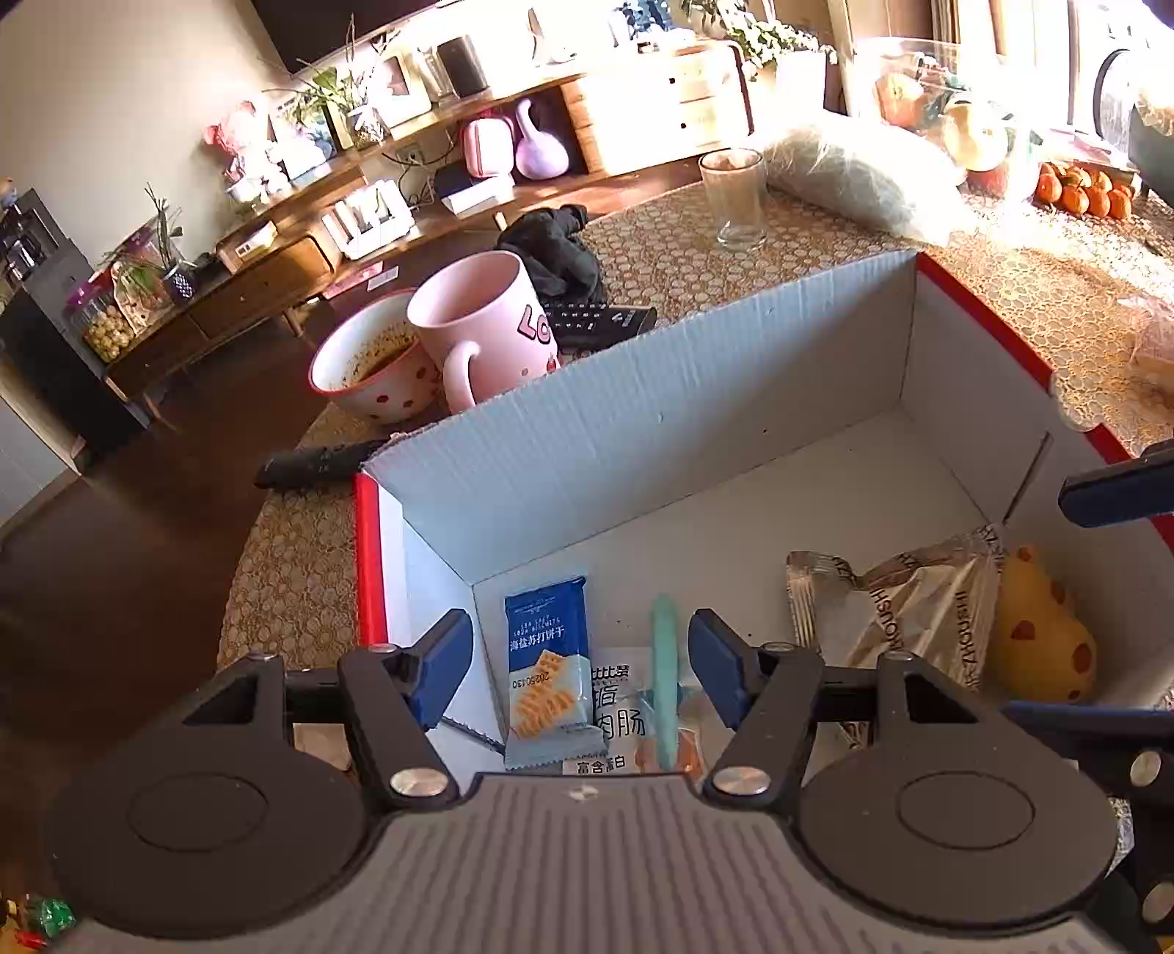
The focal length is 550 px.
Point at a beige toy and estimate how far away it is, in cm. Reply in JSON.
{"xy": [1041, 657], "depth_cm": 14.9}
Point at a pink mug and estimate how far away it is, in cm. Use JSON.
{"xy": [478, 319], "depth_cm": 30.4}
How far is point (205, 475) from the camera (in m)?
1.436
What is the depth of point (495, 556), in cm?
28.4
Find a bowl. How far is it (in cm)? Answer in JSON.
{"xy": [409, 379], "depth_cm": 36.3}
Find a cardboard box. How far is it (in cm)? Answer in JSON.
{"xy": [858, 412], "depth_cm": 27.6}
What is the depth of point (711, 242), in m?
0.441
